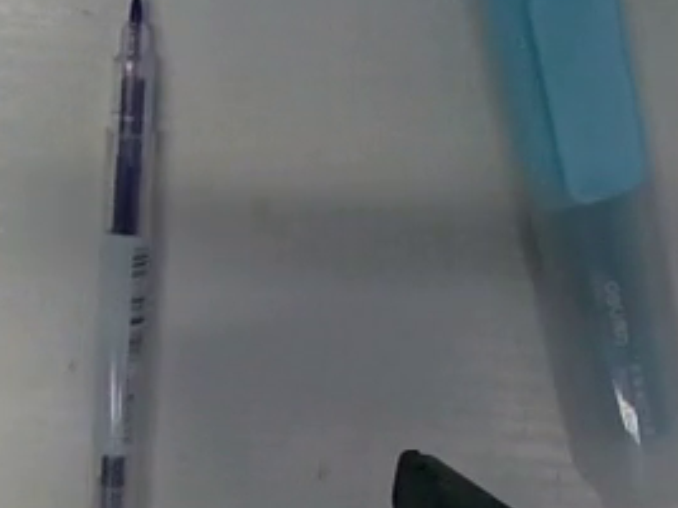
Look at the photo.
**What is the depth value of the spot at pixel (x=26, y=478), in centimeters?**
21.1 centimeters

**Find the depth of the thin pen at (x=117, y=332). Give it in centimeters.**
20.5 centimeters

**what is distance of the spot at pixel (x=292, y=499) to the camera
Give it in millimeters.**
221 millimeters

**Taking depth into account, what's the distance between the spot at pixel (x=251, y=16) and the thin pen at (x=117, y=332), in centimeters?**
6.9 centimeters

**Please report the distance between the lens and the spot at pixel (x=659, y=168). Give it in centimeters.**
21.2 centimeters

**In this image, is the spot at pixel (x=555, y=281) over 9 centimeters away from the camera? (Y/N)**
Y

